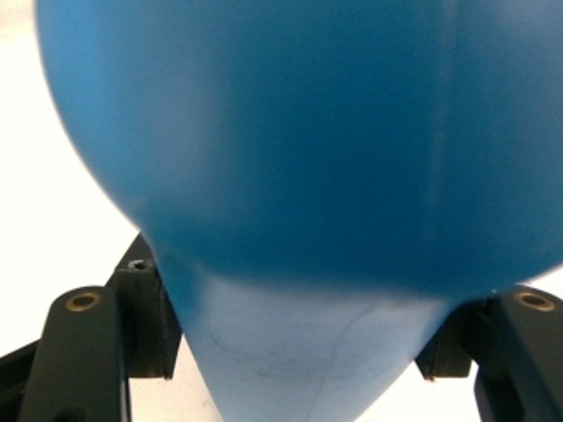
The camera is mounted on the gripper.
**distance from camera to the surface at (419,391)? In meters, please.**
Approximately 0.164 m.

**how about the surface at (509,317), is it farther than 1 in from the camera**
yes

